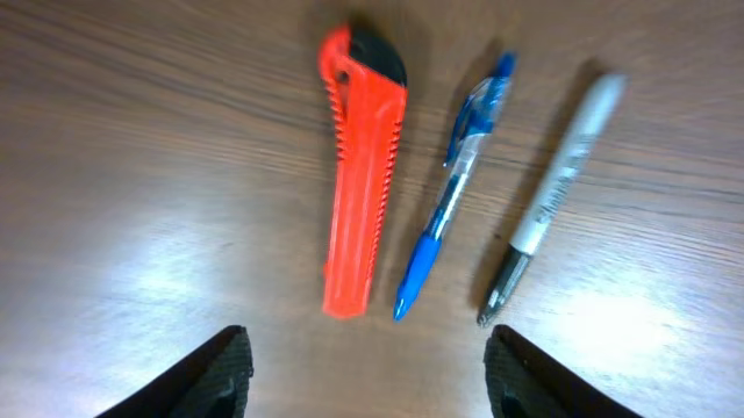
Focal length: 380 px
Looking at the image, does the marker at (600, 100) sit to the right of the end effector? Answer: Yes
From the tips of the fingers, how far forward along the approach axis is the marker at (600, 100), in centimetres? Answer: 9.3 centimetres
